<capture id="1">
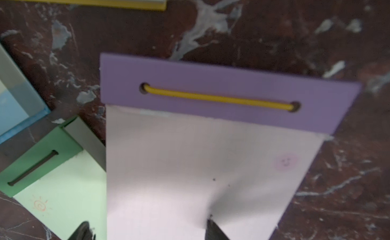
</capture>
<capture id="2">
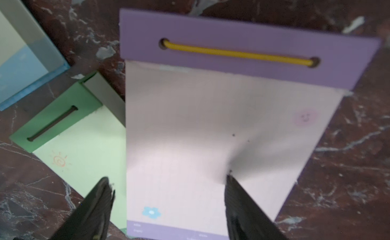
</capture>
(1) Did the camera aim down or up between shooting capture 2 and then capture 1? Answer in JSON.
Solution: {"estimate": "up"}
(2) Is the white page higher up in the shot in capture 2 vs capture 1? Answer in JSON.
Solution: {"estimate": "yes"}
